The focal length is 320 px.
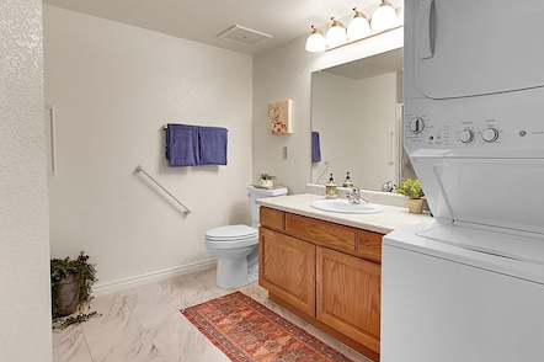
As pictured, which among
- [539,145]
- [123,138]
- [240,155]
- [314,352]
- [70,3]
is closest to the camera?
[539,145]

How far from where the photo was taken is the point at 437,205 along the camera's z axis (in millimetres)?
1221

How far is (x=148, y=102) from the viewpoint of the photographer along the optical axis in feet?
9.31

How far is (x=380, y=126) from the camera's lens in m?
2.27

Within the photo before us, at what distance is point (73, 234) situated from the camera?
103 inches

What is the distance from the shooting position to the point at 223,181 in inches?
132

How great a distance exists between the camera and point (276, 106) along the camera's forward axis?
3.10m

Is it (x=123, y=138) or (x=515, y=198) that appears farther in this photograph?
(x=123, y=138)

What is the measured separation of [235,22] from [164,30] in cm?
67

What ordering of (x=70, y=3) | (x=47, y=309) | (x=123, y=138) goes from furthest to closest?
(x=123, y=138) → (x=70, y=3) → (x=47, y=309)

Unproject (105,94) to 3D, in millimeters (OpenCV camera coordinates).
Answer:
(-1367, -724, 2633)

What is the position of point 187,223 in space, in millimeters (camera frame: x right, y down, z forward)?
(-816, 404, 3169)

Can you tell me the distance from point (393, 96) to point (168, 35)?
2086 mm

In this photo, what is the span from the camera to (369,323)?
5.57 feet

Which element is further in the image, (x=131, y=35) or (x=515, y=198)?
(x=131, y=35)

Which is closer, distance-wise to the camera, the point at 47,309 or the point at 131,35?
the point at 47,309

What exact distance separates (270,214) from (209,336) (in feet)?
2.92

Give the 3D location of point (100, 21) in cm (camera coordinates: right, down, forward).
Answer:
(-139, -130, 256)

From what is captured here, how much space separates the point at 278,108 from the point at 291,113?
0.17 m

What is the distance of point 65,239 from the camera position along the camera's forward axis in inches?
102

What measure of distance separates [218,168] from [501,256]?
2748 mm

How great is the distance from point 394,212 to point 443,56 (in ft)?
4.03

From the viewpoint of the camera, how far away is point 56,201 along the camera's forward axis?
2.51 meters
